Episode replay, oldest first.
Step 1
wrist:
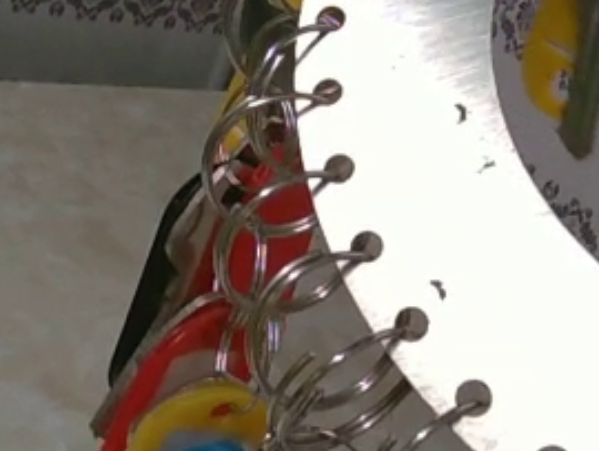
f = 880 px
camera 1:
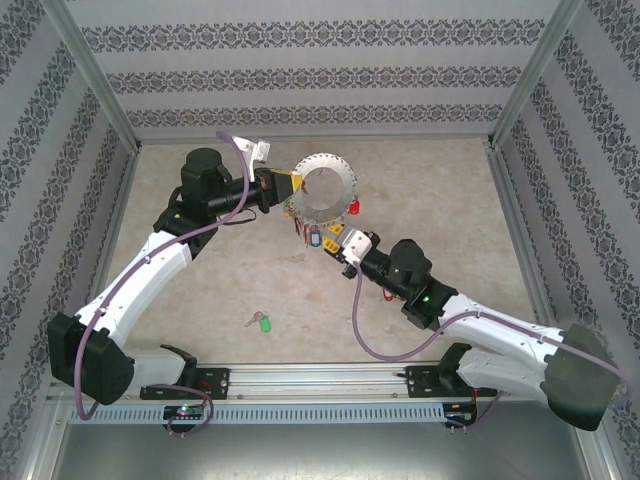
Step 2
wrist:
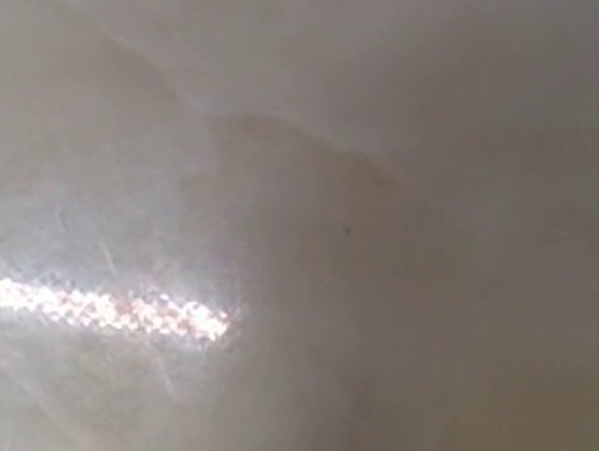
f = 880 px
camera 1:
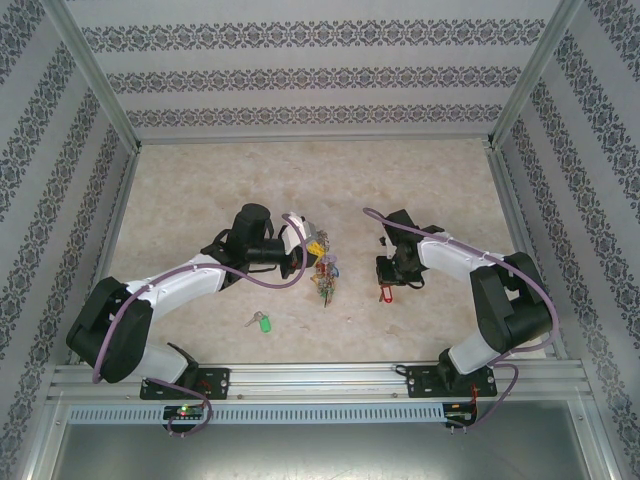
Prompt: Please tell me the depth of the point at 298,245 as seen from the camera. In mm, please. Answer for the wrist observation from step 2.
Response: Roughly 89 mm.

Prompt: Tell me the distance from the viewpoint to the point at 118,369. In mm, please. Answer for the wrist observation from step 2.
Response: Roughly 99 mm.

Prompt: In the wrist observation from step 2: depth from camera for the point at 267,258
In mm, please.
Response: Roughly 90 mm.

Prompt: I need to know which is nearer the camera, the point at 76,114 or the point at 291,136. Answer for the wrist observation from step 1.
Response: The point at 291,136.

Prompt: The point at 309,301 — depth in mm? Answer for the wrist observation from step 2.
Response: Roughly 91 mm.

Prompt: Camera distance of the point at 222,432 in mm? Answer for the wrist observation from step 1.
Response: Roughly 122 mm.

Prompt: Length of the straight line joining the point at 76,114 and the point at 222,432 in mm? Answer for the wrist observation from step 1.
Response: Roughly 621 mm.

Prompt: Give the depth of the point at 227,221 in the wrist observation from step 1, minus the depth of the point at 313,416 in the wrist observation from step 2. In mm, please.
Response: 30 mm.

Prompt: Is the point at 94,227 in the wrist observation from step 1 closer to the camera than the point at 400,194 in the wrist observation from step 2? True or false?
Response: False.

